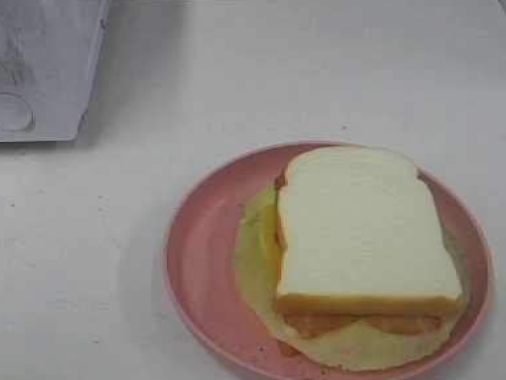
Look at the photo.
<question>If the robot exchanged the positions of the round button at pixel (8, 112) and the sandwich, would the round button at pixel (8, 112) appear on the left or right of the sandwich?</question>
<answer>Right.</answer>
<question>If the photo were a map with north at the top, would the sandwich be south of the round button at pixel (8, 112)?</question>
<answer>Yes.</answer>
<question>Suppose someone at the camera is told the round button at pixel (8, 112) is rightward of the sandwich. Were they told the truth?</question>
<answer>No.</answer>
